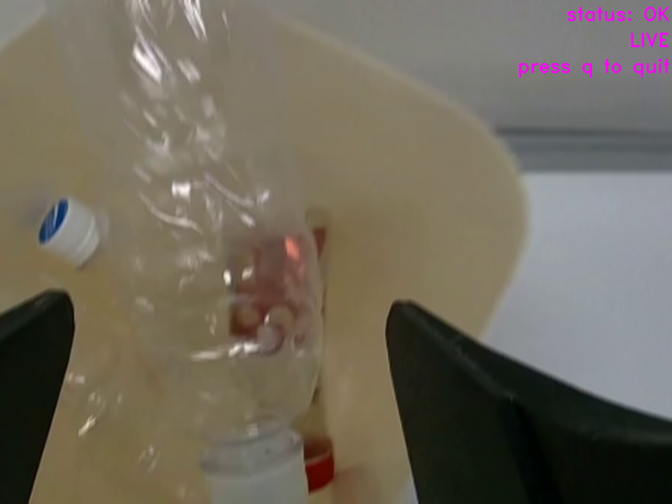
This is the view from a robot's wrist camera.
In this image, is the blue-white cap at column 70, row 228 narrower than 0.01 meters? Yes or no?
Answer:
no
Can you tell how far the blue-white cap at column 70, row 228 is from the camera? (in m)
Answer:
0.287
